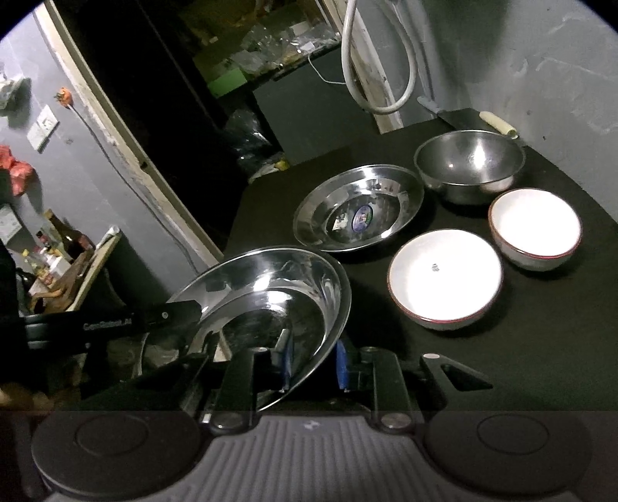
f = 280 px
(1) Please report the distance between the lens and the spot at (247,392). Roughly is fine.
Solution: 67 millimeters
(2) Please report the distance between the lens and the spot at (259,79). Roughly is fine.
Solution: 1578 millimeters
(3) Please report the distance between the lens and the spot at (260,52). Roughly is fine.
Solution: 1489 millimeters
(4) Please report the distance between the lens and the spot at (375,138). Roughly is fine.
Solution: 478 millimeters
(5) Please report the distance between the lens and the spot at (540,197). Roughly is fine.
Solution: 194 millimeters
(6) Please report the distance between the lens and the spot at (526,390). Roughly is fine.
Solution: 137 millimeters
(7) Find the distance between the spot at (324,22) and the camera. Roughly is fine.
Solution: 985 millimeters
